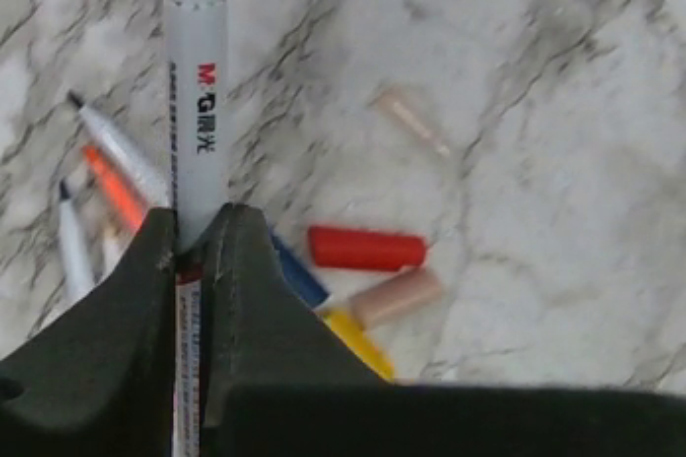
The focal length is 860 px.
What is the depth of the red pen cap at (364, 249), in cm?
30.9
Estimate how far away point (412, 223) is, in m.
0.306
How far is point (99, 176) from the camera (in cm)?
27.8
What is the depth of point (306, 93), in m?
0.300
